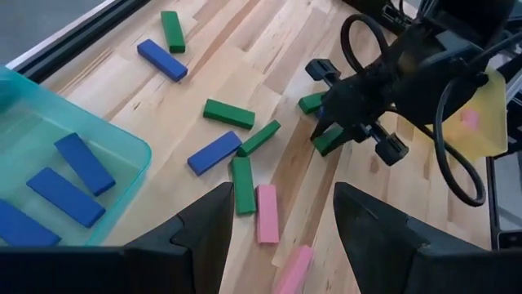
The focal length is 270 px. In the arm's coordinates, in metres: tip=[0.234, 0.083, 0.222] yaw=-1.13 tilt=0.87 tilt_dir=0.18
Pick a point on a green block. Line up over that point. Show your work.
Green block: pixel (263, 135)
Spot straight below the gripper: (214, 256)
Error right in the picture ≈ 0.054 m
Error up in the picture ≈ 0.160 m
Picture right, in the arm's axes = (cos(yaw), sin(yaw)) = (cos(-1.13), sin(-1.13)) = (0.427, -0.904)
Picture up, in the arm's axes = (-sin(yaw), cos(yaw)) = (0.904, 0.427)
Move = error right × picture right + error up × picture up = 0.054 × (0.427, -0.904) + 0.160 × (0.904, 0.427) = (0.168, 0.020) m
Target = tip + move = (0.234, 0.083) + (0.168, 0.020) = (0.402, 0.103) m
Length of the move = √(0.168² + 0.020²) = 0.169 m
Already lined up (within 0.02 m)? 0.169 ≥ 0.02, so no
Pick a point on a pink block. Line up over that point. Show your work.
Pink block: pixel (267, 195)
Spot straight below the gripper: (214, 256)
Error right in the picture ≈ 0.061 m
Error up in the picture ≈ 0.075 m
Picture right, in the arm's axes = (cos(yaw), sin(yaw)) = (cos(-1.13), sin(-1.13)) = (0.427, -0.904)
Picture up, in the arm's axes = (-sin(yaw), cos(yaw)) = (0.904, 0.427)
Move = error right × picture right + error up × picture up = 0.061 × (0.427, -0.904) + 0.075 × (0.904, 0.427) = (0.094, -0.023) m
Target = tip + move = (0.234, 0.083) + (0.094, -0.023) = (0.328, 0.060) m
Length of the move = √(0.094² + (-0.023)²) = 0.097 m
Already lined up (within 0.02 m)? 0.097 ≥ 0.02, so no
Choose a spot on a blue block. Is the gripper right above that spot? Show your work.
Blue block: pixel (47, 183)
Spot straight below the gripper: (214, 256)
Error right in the picture ≈ -0.183 m
Error up in the picture ≈ 0.063 m
Picture right, in the arm's axes = (cos(yaw), sin(yaw)) = (cos(-1.13), sin(-1.13)) = (0.427, -0.904)
Picture up, in the arm's axes = (-sin(yaw), cos(yaw)) = (0.904, 0.427)
Move = error right × picture right + error up × picture up = -0.183 × (0.427, -0.904) + 0.063 × (0.904, 0.427) = (-0.021, 0.192) m
Target = tip + move = (0.234, 0.083) + (-0.021, 0.192) = (0.213, 0.275) m
Length of the move = √((-0.021)² + 0.192²) = 0.193 m
Lined up (within 0.02 m)? 0.193 ≥ 0.02, so no
